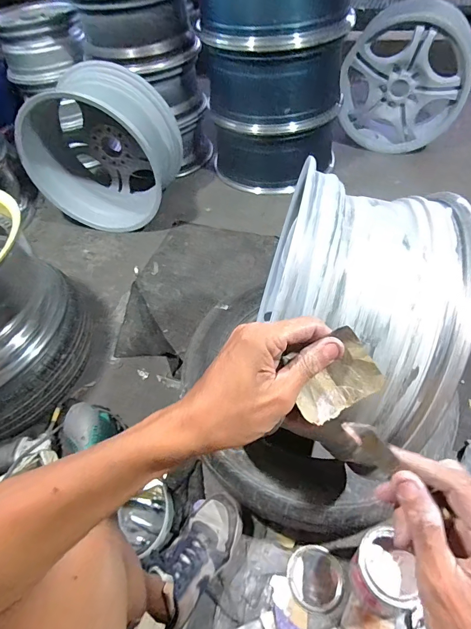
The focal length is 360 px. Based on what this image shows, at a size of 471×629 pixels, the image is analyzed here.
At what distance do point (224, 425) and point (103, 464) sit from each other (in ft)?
0.269

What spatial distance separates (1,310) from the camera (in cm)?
73.8

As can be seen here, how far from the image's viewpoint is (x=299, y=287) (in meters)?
0.407

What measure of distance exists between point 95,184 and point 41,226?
0.273 m

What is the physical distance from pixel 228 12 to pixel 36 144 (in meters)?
0.714

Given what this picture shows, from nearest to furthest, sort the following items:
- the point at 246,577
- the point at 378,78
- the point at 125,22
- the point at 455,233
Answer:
the point at 455,233 < the point at 246,577 < the point at 125,22 < the point at 378,78

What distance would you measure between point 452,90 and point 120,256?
4.212ft

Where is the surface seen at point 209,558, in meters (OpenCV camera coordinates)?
(-0.045, 0.413, 0.615)

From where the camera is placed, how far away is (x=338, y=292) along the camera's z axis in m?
0.428

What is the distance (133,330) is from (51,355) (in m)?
0.237

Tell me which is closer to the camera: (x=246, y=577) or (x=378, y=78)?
(x=246, y=577)

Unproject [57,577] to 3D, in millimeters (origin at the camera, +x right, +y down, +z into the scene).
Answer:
(-131, 193, 267)

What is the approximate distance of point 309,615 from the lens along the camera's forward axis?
617 mm

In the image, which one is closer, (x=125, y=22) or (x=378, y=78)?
(x=125, y=22)

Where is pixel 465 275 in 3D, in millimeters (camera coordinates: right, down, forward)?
(259, -44, 410)

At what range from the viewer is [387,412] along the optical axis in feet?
1.404

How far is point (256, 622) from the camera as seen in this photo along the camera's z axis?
0.612 metres

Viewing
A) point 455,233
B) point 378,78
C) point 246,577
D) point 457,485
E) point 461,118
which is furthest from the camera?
point 461,118

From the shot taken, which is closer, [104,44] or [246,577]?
[246,577]

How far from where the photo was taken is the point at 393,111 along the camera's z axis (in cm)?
138.4

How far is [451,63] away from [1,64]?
178.8 cm

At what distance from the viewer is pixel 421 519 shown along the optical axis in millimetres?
236

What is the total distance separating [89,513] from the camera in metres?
0.246
